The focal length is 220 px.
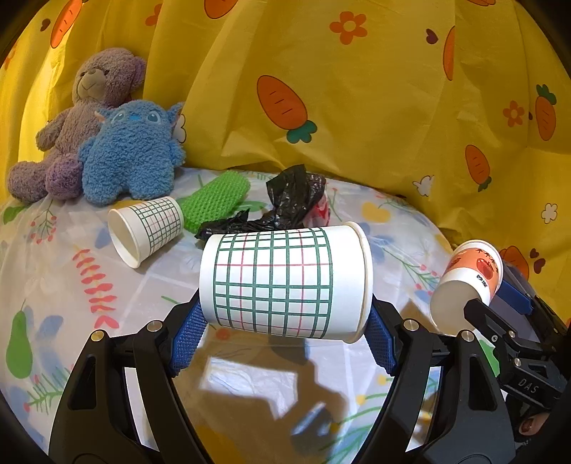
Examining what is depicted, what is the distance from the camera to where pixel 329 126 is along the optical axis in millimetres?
410

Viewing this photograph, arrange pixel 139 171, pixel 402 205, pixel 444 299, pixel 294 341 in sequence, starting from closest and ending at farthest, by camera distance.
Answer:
pixel 444 299 < pixel 294 341 < pixel 139 171 < pixel 402 205

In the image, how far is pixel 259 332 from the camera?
0.319ft

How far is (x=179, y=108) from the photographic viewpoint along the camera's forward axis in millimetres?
330

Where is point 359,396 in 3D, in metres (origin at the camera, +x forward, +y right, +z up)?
(0.140, 0.067, -0.149)

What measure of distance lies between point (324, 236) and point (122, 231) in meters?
0.204

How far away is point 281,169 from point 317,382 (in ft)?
1.320

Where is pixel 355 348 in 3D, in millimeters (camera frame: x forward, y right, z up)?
(183, 72, -120)

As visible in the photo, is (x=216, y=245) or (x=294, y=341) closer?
(x=216, y=245)

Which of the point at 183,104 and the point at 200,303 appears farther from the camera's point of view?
the point at 183,104

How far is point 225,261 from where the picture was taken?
9.6 cm

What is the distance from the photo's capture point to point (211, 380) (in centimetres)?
13.4

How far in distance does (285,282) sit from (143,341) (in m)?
0.064

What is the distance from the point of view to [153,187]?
0.941 ft

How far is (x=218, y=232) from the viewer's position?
24.6cm

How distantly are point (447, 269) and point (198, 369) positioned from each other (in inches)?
8.96

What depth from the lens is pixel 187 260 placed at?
9.07 inches

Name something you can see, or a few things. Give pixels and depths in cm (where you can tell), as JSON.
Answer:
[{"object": "crumpled black plastic bag", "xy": [285, 200], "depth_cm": 25.3}, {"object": "green knitted cloth", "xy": [213, 196], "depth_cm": 28.7}, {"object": "purple teddy bear", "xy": [85, 118]}, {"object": "grid-patterned paper cup", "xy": [281, 282], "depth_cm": 8.9}, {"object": "blue plush monster", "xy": [131, 154], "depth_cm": 26.0}, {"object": "table", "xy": [64, 271]}]
